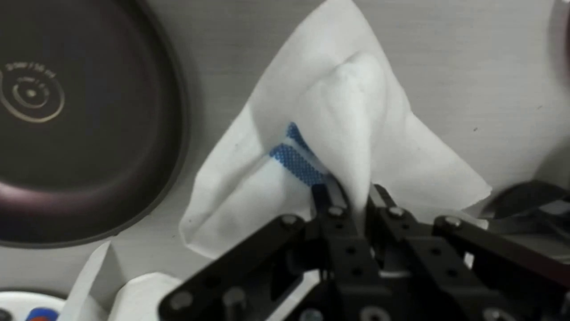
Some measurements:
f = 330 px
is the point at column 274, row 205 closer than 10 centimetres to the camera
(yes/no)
no
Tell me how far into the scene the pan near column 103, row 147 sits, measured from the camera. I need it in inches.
14.5 inches
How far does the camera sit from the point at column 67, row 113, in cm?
34.6 centimetres
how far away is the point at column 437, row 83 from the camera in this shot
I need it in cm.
37.8 centimetres
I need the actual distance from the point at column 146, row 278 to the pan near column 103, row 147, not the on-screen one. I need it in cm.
21.6 centimetres
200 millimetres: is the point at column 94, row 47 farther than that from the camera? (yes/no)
yes
